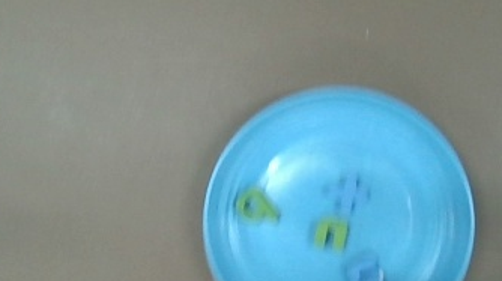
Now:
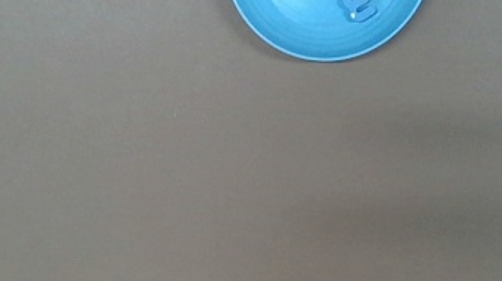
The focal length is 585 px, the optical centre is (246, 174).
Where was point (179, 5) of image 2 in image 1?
[145, 248]
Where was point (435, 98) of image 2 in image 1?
out of view
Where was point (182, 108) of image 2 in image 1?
out of view
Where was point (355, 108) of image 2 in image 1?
out of view
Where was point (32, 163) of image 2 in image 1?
out of view
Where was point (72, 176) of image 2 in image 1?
out of view
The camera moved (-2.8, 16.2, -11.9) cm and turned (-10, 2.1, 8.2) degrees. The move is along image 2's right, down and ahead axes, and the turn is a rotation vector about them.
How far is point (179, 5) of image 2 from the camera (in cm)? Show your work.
In image 1: (145, 248)
Lens distortion: small
With the camera's turn undone = (145, 248) rotated by (10, -2.1, -8.2) degrees = (128, 161)
Parallax in y = 161 - 5 = 156 px
Pixels from centre = 161 - 174 = -13 px
Depth = (focal length * move down - pixels from centre * move ahead) / parallax = (585 * 16.2 - (-13) * (-11.9)) / 156 = (9477 - 154.7) / 156 = 9322.3 / 156 = 59.8 cm
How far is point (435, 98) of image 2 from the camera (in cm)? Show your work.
In image 1: out of view, so can't triangulate
Depth ~ 60.0 cm
